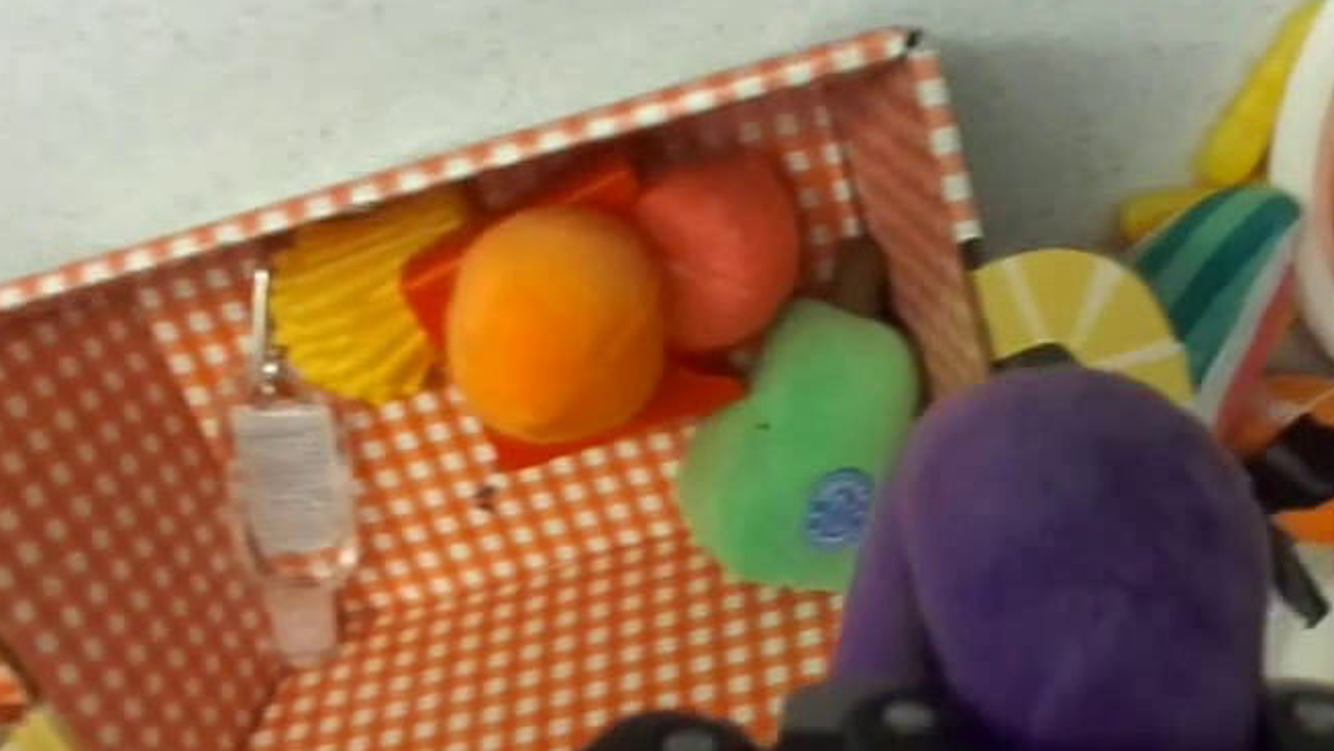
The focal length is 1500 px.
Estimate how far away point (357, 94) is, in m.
0.41
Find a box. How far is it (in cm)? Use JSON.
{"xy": [21, 517], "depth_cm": 38.7}
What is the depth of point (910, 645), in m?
0.14
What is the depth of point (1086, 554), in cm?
13.5
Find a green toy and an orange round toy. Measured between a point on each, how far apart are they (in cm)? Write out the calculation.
Green toy: pixel (800, 445), depth ~ 39.0 cm
Orange round toy: pixel (557, 321), depth ~ 34.0 cm
Difference across the image ~ 6.3 cm
Depth difference = 39.0 - 34.0 = 5.0 cm
Distance = sqrt(difference across the image**2 + depth difference**2) = sqrt(6.3**2 + 5.0**2) = 8.0 cm
